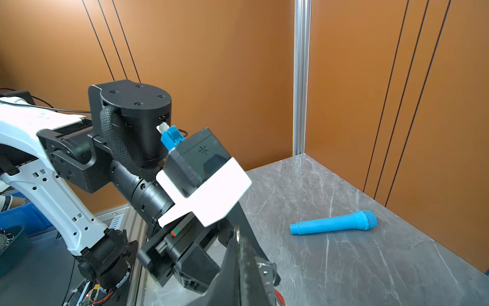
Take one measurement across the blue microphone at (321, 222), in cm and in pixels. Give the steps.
Physical size ≈ 23.3 cm
Endpoints: (289, 225), (377, 219)
Size in the image = √((377 − 289)² + (225 − 219)²) = 88 px
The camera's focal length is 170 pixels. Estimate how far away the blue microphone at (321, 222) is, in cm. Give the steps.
Distance from the camera = focal length × physical size ÷ size in the image = 170 × 23.3 ÷ 88 = 45.0 cm
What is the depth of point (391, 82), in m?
0.451
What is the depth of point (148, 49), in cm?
55.6
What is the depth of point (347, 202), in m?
0.574
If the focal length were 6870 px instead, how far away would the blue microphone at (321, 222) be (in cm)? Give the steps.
Distance from the camera = focal length × physical size ÷ size in the image = 6870 × 23.3 ÷ 88 = 1819.0 cm
